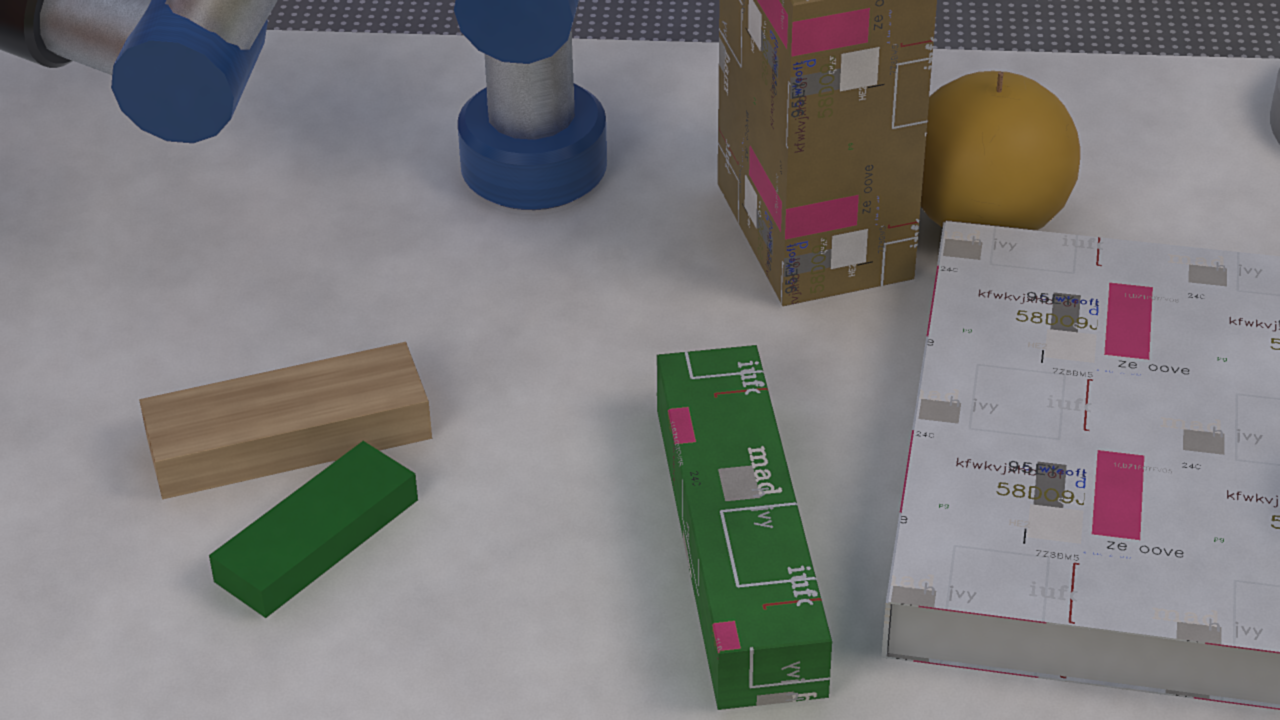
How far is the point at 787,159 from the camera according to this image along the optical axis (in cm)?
110.4

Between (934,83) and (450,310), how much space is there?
0.30 metres

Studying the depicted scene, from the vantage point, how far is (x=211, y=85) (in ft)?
3.59

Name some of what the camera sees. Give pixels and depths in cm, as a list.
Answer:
- box [742,530]: 100.4 cm

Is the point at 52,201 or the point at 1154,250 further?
the point at 52,201

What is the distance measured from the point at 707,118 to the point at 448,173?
0.456 feet

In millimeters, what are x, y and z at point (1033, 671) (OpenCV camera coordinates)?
(158, 125, 990)

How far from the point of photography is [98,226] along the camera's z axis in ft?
3.98

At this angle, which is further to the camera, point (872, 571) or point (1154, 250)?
point (1154, 250)

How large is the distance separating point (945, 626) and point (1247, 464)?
0.15 metres

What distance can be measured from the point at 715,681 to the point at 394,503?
170 millimetres

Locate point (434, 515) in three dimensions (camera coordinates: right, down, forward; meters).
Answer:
(-0.089, 0.067, 1.062)

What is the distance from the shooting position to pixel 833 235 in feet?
3.75

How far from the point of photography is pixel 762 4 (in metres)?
1.09

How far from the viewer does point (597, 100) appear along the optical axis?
1233 millimetres

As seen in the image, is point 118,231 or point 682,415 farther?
point 118,231

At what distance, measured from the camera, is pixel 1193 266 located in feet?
3.70

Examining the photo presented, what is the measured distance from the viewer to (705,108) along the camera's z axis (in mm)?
1282
